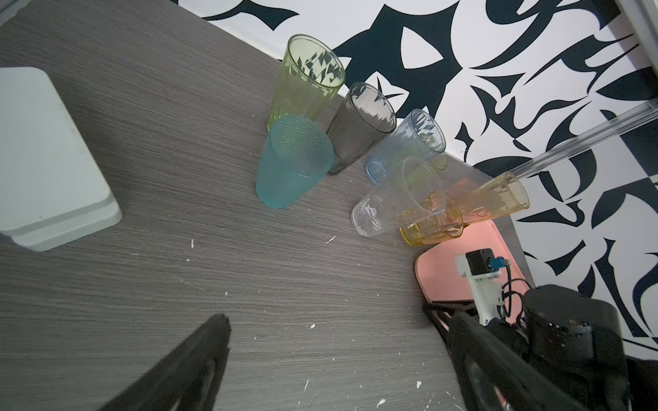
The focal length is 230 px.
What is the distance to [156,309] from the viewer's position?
9.10 inches

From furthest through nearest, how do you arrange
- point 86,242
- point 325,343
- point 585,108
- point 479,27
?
point 585,108 > point 479,27 > point 325,343 > point 86,242

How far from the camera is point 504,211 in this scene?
19.76 inches

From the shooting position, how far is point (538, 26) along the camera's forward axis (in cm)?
46.0

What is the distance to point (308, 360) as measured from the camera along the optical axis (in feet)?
0.931

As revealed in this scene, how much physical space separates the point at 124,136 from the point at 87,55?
4.55 inches

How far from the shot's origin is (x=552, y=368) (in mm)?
234

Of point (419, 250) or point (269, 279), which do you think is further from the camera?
point (419, 250)

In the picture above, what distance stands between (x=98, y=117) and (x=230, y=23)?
300 mm

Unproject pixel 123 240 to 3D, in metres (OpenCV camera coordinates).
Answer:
(-0.223, 0.044, 0.238)

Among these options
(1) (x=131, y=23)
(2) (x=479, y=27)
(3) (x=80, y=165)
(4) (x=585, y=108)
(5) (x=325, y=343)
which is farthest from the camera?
(4) (x=585, y=108)

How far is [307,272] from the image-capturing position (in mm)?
328

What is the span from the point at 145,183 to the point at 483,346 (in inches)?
13.35

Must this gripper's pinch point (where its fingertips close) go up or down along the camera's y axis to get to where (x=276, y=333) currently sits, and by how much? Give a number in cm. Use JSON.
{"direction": "down", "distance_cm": 10.4}

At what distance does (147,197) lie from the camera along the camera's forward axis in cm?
26.4

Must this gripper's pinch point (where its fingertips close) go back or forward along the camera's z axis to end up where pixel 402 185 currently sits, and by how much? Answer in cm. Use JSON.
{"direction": "forward", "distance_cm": 20.2}

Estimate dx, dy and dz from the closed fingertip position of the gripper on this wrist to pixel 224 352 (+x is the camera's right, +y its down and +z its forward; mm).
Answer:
(-46, 10, 1)

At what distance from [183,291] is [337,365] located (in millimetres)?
206

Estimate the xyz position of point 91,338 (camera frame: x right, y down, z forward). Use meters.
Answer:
(-0.217, 0.118, 0.203)

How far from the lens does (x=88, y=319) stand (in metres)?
0.206

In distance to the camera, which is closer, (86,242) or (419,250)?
(86,242)

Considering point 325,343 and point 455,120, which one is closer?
point 325,343

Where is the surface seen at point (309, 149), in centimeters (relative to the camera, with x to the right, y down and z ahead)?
(-3.2, -5.1, 27.2)

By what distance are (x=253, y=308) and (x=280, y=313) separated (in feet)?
0.112

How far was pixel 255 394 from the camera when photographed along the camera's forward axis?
0.803ft

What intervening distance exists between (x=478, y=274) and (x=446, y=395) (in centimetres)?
19.8

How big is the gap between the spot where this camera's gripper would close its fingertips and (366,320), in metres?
0.282
